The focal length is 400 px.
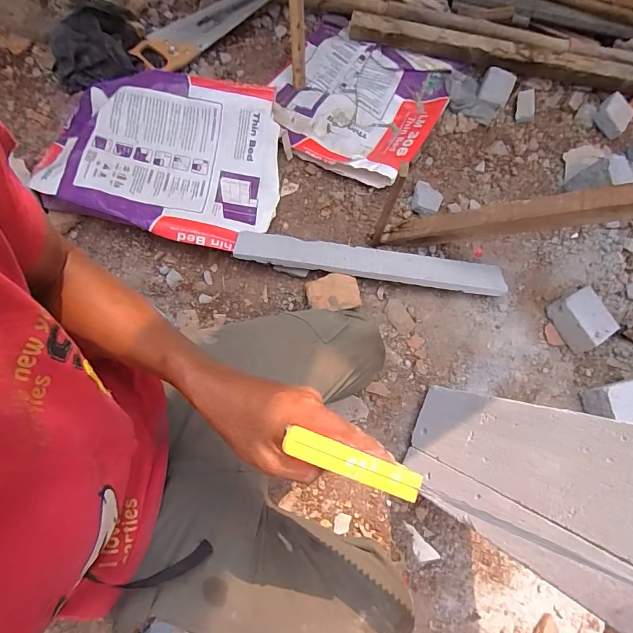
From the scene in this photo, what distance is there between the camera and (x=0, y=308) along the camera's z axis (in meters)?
0.243

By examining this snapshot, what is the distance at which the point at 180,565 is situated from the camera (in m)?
0.446

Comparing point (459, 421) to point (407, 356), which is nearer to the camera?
point (459, 421)

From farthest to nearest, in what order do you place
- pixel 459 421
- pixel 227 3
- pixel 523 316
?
pixel 227 3 > pixel 523 316 > pixel 459 421

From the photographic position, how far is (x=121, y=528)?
43.1 cm

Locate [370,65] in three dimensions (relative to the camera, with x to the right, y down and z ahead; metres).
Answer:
(0.140, -0.647, 1.019)

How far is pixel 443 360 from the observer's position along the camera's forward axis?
86.0cm

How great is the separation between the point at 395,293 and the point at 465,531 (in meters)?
0.497

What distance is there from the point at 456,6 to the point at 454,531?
4.170 feet

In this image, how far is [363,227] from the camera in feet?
3.087

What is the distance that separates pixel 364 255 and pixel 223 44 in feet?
2.360

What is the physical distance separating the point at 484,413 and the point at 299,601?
386 millimetres

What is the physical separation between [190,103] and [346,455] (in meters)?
0.915

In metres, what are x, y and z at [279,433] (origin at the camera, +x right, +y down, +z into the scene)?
(-0.029, 0.091, 0.310)

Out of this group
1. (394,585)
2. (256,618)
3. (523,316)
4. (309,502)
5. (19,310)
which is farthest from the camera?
(523,316)

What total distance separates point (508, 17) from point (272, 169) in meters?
0.731

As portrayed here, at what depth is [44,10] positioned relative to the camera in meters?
1.072

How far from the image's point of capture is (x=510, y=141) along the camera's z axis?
1004 millimetres

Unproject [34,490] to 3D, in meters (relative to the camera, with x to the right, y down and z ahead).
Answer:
(-0.185, 0.114, 0.259)

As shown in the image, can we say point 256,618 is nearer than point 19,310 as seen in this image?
No

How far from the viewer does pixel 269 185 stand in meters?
0.930

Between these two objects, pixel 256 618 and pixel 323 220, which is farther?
pixel 323 220

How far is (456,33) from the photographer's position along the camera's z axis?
0.963m
